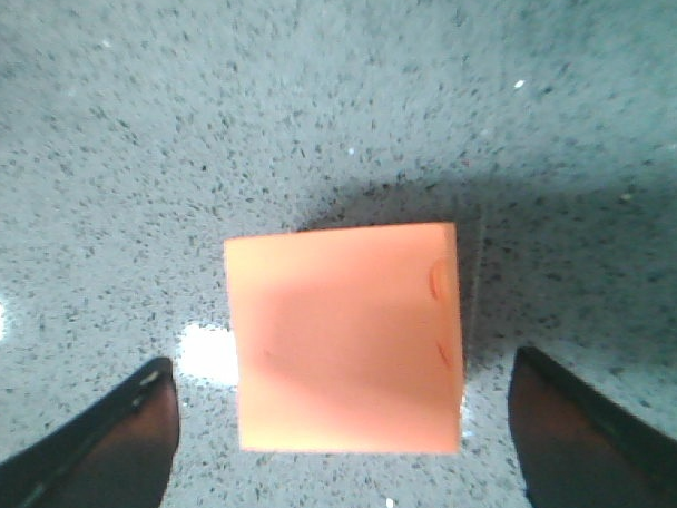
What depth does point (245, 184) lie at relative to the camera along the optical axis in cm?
21.3

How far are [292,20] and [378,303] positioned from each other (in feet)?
0.39

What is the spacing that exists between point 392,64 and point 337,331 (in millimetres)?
104

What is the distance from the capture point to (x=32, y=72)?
228mm

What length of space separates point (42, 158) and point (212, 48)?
86 millimetres

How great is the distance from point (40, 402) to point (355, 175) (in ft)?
0.55

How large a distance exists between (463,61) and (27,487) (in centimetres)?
17.6

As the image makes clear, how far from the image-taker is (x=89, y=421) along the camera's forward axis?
88 mm

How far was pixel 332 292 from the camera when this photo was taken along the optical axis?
0.482ft

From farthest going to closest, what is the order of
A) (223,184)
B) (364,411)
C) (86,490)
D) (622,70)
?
(223,184)
(622,70)
(364,411)
(86,490)

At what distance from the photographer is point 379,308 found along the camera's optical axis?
5.70 inches

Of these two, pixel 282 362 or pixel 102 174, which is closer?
pixel 282 362

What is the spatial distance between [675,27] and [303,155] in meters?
0.13

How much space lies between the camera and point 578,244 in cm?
18.8

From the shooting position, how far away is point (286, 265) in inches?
5.88

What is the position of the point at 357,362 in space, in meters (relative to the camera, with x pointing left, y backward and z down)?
(-0.005, -0.147, 0.029)

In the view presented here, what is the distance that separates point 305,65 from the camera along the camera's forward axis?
0.669 ft

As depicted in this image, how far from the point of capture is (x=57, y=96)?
227mm

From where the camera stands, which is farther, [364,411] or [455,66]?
[455,66]

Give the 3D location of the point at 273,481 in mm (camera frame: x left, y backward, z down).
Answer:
(26, -218, 89)

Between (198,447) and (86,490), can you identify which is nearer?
(86,490)

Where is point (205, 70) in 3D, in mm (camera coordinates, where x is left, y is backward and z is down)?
(51, -212, -71)

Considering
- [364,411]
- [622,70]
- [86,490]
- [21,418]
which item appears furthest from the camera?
[21,418]
